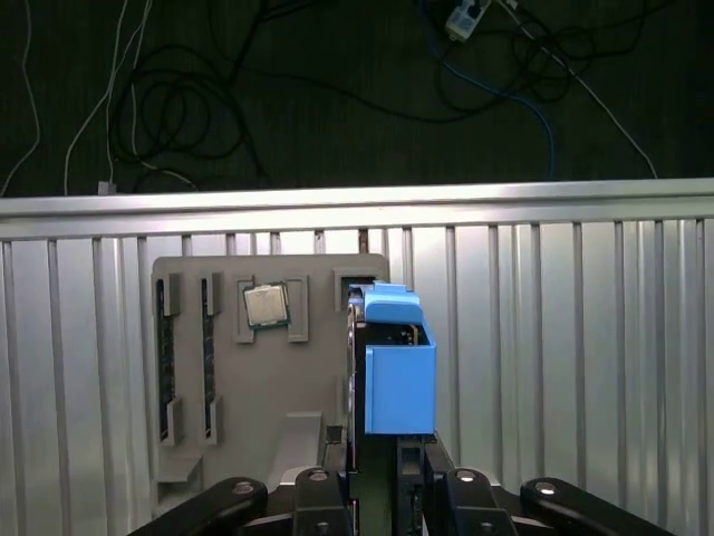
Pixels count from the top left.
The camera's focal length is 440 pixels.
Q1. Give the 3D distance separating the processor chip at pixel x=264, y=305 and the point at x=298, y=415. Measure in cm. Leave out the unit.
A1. 10.4

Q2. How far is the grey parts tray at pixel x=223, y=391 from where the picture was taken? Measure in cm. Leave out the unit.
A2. 39.2

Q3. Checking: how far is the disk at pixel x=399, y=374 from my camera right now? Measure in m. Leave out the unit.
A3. 0.123

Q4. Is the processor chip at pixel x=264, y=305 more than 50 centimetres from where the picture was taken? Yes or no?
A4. No

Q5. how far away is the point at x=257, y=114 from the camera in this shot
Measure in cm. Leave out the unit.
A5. 122.2

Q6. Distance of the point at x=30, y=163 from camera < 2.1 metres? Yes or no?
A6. Yes

